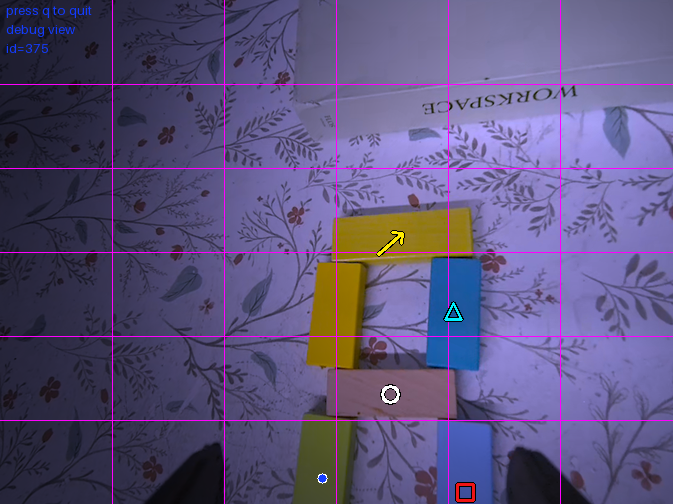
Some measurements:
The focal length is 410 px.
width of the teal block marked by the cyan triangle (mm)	30
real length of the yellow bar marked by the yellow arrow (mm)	90
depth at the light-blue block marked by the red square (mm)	213
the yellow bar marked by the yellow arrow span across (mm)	31
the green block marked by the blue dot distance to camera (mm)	230
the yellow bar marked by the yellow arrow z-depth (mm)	261
